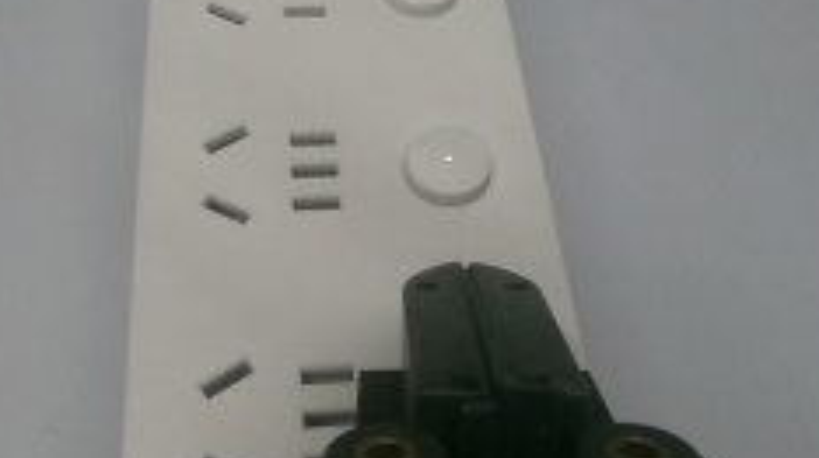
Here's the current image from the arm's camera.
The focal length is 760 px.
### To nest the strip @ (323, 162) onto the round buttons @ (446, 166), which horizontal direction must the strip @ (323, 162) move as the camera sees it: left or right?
right

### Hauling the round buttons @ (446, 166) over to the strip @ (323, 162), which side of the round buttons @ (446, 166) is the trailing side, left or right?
right

